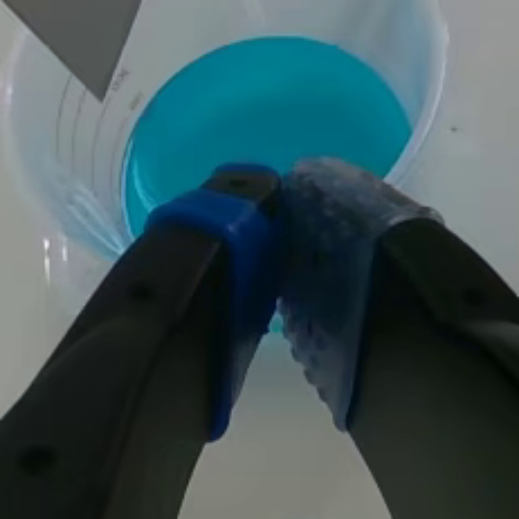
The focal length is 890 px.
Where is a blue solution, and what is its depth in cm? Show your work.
Location: (270, 102)
Edge pixels: (129, 152), (387, 89)
Size in pixels = sqrt((387 - 129)^2 + (152 - 89)^2) = 266 px
True size: about 7.2 cm
Depth = focal length * true size / size in pixels = 890 * 7.2 / 266 = 24.1 cm
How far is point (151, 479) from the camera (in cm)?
8.2
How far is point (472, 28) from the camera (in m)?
0.267
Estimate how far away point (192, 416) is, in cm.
9.8
